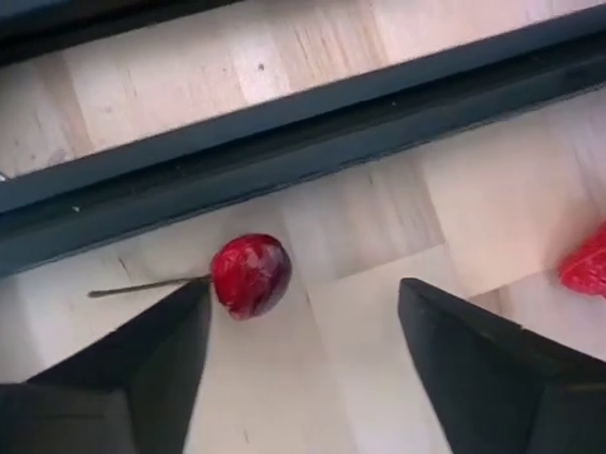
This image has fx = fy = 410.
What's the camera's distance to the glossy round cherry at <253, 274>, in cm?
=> It's about 10.2 centimeters away.
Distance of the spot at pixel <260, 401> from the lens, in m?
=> The spot at pixel <260, 401> sits about 0.116 meters away.
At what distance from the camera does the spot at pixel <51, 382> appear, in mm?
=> 54 millimeters.
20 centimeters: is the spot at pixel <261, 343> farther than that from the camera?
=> no
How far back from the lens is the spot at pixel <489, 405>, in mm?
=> Roughly 73 millimeters from the viewpoint.
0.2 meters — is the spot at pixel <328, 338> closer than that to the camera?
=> yes
